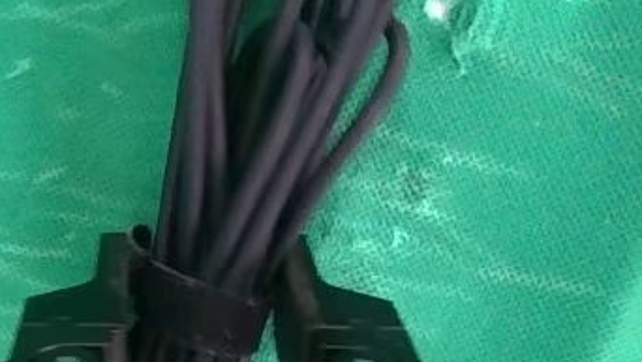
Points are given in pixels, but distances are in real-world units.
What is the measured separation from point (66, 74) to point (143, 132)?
2.0 centimetres

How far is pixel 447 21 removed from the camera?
186 millimetres

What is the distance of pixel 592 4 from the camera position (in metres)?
0.191

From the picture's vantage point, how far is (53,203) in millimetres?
171

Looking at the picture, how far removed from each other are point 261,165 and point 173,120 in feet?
0.065

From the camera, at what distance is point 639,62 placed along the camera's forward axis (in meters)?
0.194

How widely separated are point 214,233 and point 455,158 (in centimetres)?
6.1

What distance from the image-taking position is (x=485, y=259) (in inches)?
7.69

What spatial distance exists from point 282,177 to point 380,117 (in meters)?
0.029

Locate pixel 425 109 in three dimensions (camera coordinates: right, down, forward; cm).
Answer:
(2.2, -1.5, 18.9)

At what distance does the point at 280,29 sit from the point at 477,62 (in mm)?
52

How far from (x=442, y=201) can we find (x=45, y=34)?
3.72 inches

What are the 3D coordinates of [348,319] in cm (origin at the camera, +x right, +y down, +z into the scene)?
(0.4, 2.3, 13.7)

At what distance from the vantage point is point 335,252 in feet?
0.618

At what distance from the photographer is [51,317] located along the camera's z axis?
126 millimetres

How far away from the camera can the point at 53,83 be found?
6.63 inches

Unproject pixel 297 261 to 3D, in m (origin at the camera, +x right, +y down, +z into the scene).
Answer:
(-0.005, 0.015, 0.157)

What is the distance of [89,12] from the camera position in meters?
0.168
